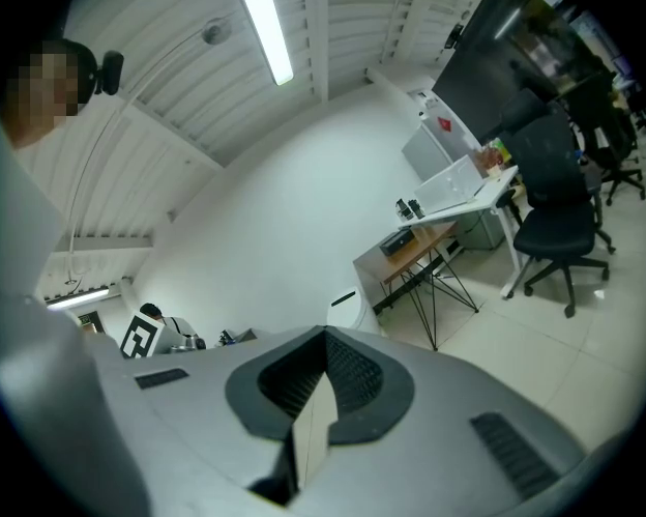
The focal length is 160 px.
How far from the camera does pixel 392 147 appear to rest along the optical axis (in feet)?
5.31

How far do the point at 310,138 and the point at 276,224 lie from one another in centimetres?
115.3

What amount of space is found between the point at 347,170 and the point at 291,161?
0.68m

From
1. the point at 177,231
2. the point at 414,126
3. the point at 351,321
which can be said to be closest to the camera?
the point at 351,321

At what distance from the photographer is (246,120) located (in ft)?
4.60

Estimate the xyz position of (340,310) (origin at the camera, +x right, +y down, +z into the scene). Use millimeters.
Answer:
(162, 493, 1450)

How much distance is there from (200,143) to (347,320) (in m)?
2.47

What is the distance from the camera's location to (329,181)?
1.69 metres

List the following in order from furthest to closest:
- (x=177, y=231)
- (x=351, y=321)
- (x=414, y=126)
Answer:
(x=177, y=231), (x=414, y=126), (x=351, y=321)

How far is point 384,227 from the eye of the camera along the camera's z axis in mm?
1721

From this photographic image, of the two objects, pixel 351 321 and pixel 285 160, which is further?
pixel 285 160

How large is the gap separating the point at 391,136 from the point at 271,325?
2887 mm

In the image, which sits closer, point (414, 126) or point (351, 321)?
point (351, 321)

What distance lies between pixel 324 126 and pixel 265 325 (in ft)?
8.68

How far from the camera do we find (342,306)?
1.48 meters

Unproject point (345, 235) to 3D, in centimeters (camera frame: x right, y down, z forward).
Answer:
(25.1, -25.7, 174.0)

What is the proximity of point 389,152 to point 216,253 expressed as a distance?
8.316 feet

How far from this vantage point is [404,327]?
1313mm

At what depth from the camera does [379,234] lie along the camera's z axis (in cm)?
173.0

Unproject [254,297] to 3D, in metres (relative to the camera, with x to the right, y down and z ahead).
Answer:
(-0.855, 0.494, 1.838)

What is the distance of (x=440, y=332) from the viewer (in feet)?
3.27

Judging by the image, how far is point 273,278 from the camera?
1806 mm
